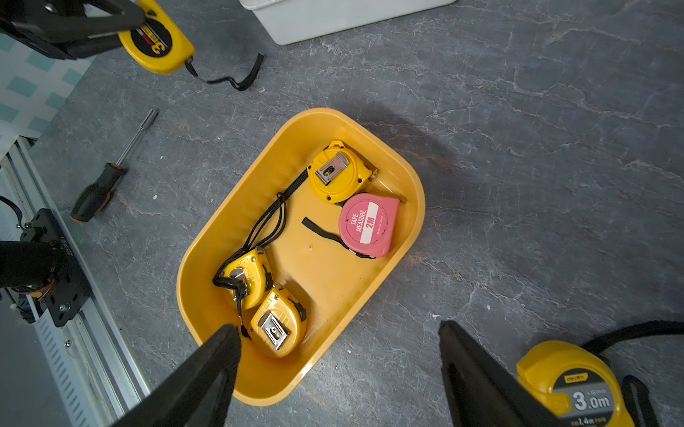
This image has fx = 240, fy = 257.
To grab the storage box at pixel <414, 192>, do I steer left or right?
Answer: right
